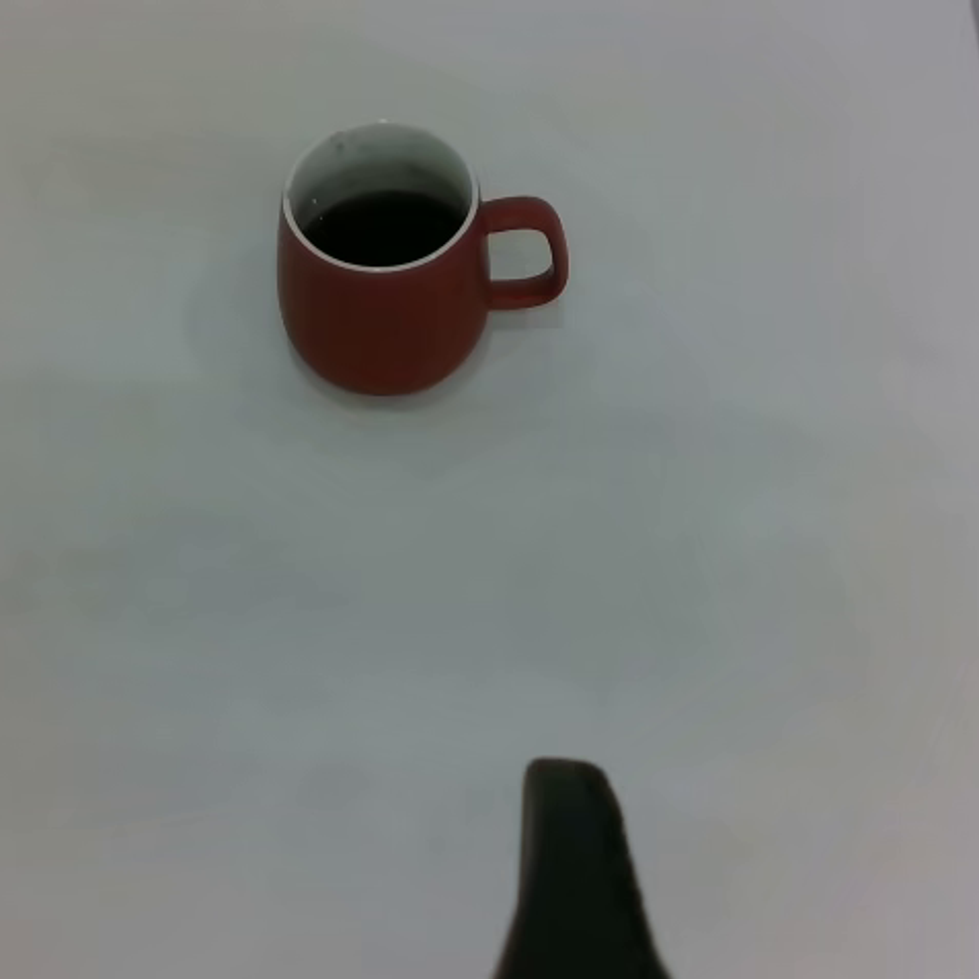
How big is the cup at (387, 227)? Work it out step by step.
True span ~ 10.9 cm
Edge pixels: (324, 140), (473, 347)
Span in the image = sqrt((473 - 324)**2 + (347 - 140)**2) = 255 px
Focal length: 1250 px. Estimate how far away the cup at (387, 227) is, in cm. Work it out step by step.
Distance = focal length * true span / span in the image = 1250 * 10.9 / 255 = 53.4 cm
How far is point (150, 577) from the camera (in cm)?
52.1
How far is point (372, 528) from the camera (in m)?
0.531
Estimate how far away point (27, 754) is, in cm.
48.4
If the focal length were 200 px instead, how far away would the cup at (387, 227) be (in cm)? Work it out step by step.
Distance = focal length * true span / span in the image = 200 * 10.9 / 255 = 8.5 cm
